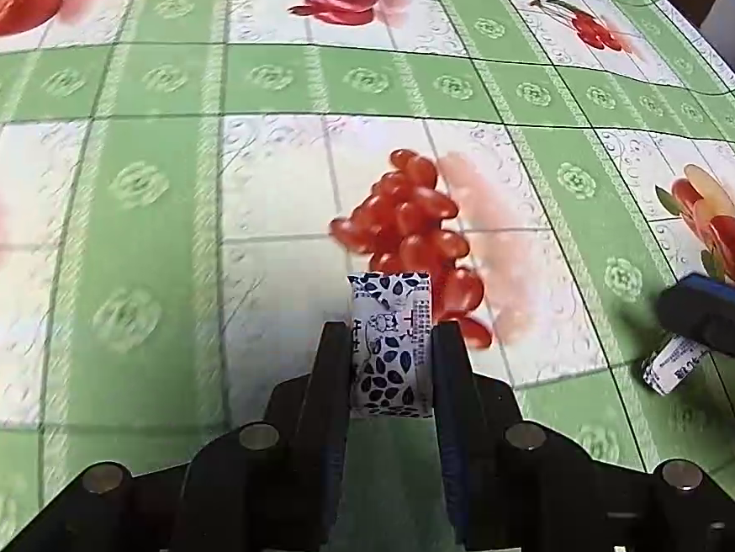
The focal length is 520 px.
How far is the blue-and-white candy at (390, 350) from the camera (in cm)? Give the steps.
Actual span: about 3.6 cm
Opposite edges: (390, 273), (390, 416)
Span in pixels = 416 - 273 = 143 px
Distance from the camera = focal length * actual span / span in pixels = 520 * 3.6 / 143 = 13.1 cm
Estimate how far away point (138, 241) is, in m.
0.17
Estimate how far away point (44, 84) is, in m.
0.21
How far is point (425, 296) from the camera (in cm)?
12.9
